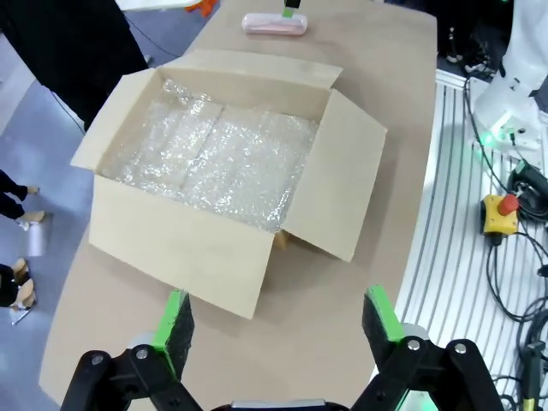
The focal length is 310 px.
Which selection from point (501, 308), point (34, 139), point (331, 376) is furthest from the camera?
point (34, 139)

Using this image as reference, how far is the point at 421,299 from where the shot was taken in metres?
0.56

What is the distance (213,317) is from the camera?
471mm

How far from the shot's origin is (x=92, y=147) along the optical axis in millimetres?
523

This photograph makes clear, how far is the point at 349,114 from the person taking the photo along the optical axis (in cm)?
46.4

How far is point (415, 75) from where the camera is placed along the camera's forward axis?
1.894ft

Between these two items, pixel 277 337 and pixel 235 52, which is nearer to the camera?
pixel 277 337

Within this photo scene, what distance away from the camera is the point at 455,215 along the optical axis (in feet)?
2.01

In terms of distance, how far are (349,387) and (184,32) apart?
246.6 cm

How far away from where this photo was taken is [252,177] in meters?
0.53

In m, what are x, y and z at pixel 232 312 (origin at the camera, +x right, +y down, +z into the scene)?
(-0.065, 0.162, 0.470)

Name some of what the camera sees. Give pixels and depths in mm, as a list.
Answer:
- bubble wrap (214, 155): 559 mm

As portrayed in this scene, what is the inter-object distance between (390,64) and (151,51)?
6.772 feet

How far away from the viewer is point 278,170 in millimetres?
528

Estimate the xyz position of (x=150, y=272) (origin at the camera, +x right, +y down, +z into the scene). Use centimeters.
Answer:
(-19.7, 10.0, 46.4)

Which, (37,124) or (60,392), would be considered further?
(37,124)

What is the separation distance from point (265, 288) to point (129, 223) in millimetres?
243

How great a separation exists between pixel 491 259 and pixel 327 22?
2.229ft
